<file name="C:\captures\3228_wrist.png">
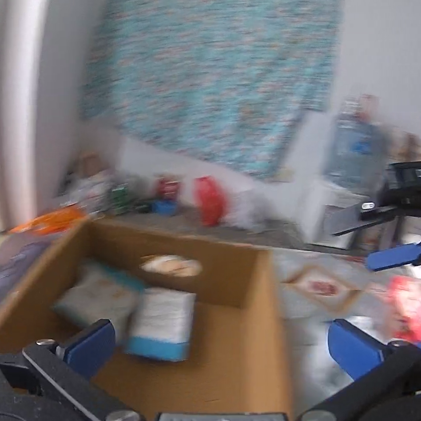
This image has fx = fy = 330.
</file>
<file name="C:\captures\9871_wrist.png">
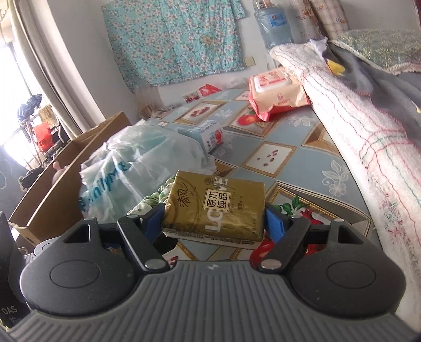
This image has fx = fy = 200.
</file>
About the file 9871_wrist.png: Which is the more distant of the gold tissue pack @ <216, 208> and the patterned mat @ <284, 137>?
The patterned mat
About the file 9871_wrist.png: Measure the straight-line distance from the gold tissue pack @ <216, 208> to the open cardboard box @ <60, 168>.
~0.56 meters
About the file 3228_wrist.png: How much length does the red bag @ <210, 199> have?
~0.28 meters
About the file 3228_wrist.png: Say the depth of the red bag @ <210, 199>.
~1.80 meters
